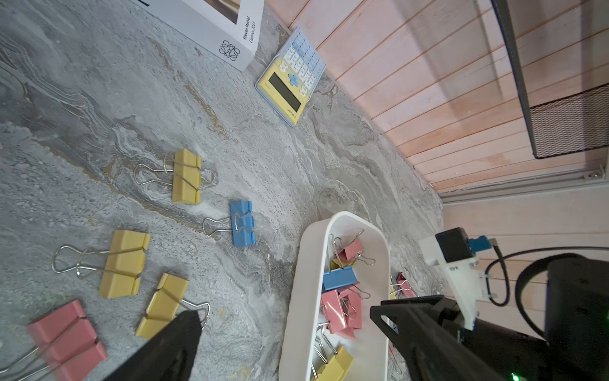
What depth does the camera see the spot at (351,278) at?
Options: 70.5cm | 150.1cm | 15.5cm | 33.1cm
33.1cm
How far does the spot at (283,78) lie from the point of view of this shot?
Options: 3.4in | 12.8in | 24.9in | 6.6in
12.8in
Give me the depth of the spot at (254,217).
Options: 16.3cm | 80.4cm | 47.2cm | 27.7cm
27.7cm
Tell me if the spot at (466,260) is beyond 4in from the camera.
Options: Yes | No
Yes
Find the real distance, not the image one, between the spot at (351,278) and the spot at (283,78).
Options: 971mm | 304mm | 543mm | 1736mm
304mm
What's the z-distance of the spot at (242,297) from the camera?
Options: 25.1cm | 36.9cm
25.1cm
